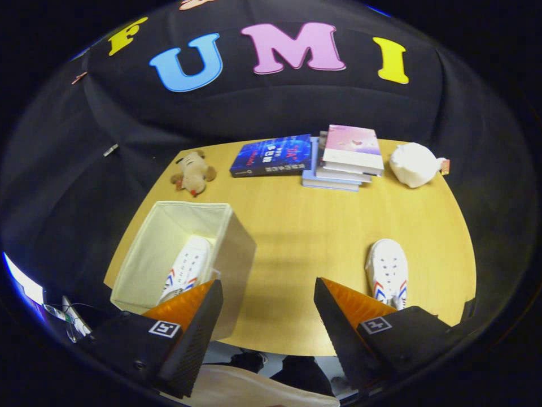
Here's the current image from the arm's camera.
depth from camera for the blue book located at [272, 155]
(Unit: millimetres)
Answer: 570 mm
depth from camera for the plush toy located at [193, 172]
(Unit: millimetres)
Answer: 603 mm
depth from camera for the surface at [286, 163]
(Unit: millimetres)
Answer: 524 mm
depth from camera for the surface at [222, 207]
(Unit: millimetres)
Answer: 293 mm
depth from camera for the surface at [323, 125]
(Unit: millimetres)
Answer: 745 mm
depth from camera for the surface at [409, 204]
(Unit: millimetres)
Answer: 412 mm
